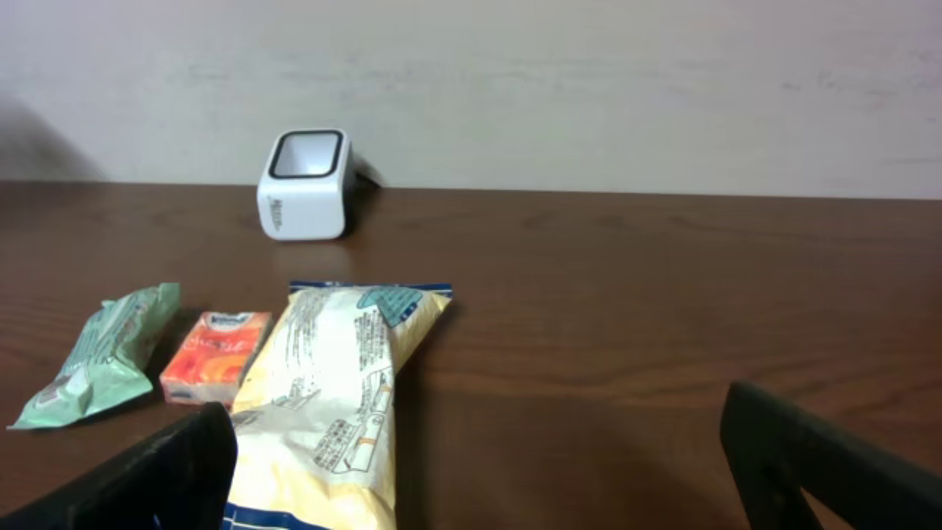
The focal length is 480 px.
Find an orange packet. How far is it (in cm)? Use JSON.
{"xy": [200, 377], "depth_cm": 29.8}
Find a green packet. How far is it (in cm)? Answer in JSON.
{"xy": [99, 380], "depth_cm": 29.6}
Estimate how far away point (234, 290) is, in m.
0.426
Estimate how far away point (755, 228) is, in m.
0.503
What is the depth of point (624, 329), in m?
0.369
